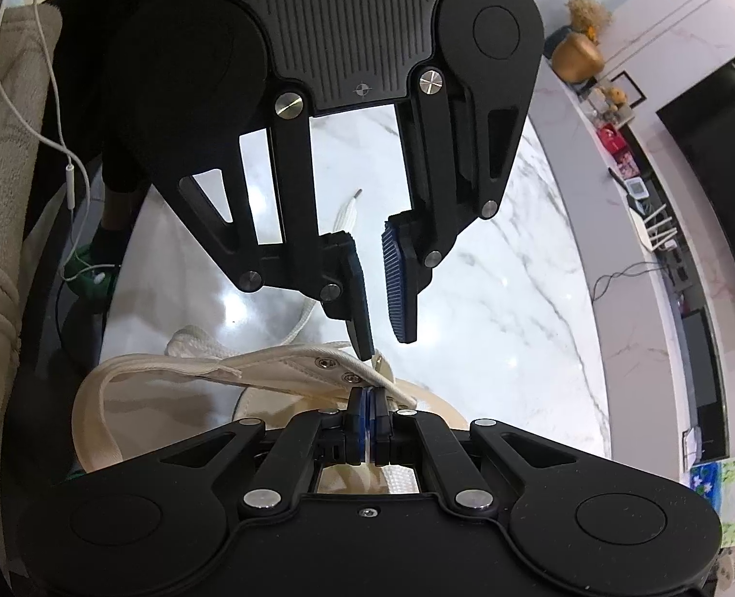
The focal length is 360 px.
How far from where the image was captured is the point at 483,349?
338mm

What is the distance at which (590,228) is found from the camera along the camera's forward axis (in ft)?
4.439

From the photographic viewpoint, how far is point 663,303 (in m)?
1.067

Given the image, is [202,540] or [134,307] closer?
[202,540]

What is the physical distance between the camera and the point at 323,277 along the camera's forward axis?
11.8 centimetres

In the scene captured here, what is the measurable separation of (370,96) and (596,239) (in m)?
1.598

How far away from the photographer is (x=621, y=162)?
4.720 feet

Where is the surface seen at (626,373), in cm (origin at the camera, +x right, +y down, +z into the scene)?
(98.0, 27.5, 108.9)

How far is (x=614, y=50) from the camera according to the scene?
4.613 ft

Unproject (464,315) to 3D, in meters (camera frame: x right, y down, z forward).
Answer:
(0.094, 0.016, 0.341)

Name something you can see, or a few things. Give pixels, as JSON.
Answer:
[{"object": "metal eyelets", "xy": [350, 378]}]

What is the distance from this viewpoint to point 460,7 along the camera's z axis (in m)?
0.061

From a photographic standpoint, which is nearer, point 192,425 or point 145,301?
point 192,425

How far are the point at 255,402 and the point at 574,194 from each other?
5.636 ft

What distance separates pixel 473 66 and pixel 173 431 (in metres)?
0.206

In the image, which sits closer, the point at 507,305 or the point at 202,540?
the point at 202,540

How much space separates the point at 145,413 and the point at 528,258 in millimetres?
446

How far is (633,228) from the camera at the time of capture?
115.7cm
